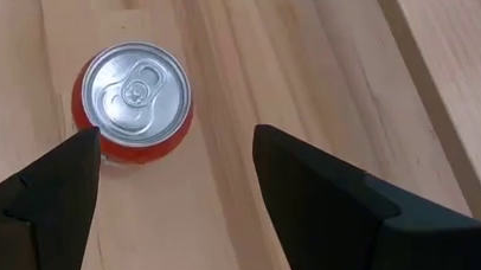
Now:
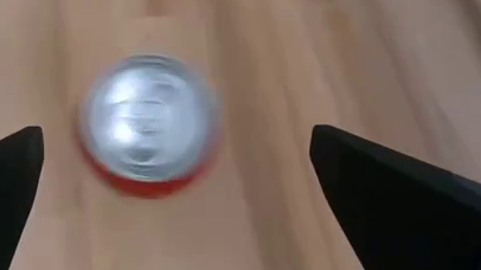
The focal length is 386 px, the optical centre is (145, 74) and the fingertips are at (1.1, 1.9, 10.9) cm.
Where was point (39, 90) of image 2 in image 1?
[23, 78]
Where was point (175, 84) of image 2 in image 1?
[158, 67]
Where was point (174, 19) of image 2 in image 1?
[147, 12]
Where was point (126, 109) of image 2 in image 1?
[118, 89]
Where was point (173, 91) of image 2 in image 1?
[157, 73]
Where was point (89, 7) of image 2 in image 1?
[68, 1]
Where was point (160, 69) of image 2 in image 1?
[145, 54]
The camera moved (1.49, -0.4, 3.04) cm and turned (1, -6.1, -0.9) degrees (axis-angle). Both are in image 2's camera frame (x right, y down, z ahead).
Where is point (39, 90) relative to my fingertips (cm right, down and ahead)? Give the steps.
In image 1: (23, 78)
Lens distortion: small
With the camera's turn undone = (23, 78) rotated by (-1, 6.1, 0.9) degrees = (67, 83)
Shift in x = 67 − 39 = 28 px
Pixels from centre = 67 − 145 = -78 px
Depth = (focal length × move right − pixels from centre × move ahead) / shift = (386 × 1.49 − (-78) × 3.04) / 28 = (575.14 − (-237.12)) / 28 = 812.26 / 28 = 29.0 cm
Right of the camera = (x − centre x) × depth / focal length = (39 − 145) × 29.0 / 386 = -8.0 cm
Down from the camera = (y − centre y) × depth / focal length = (90 − 74) × 29.0 / 386 = 1.2 cm
Offset = (right, down, depth) − fingertips = (-8.0, 1.2, 29.0) − (1.1, 1.9, 10.9) = (-9.1, -0.7, 18.1) cm
Would closing now pinch that exact spot? no
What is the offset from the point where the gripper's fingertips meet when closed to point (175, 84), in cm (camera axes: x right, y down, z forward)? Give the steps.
In image 1: (158, 67)
Lens distortion: small
With the camera's turn undone = (158, 67) rotated by (-1, 6.1, 0.9) degrees = (199, 74)
Shift in x = 199 − 175 = 24 px
Pixels from centre = 199 − 145 = 54 px
Depth = (focal length × move right − pixels from centre × move ahead) / shift = (386 × 1.49 − 54 × 3.04) / 24 = (575.14 − 164.16) / 24 = 410.98 / 24 = 17.1 cm
Right of the camera = (x − centre x) × depth / focal length = (175 − 145) × 17.1 / 386 = 1.3 cm
Down from the camera = (y − centre y) × depth / focal length = (84 − 74) × 17.1 / 386 = 0.4 cm
Offset = (right, down, depth) − fingertips = (1.3, 0.4, 17.1) − (1.1, 1.9, 10.9) = (0.2, -1.5, 6.2) cm
Would closing now pinch that exact spot? no
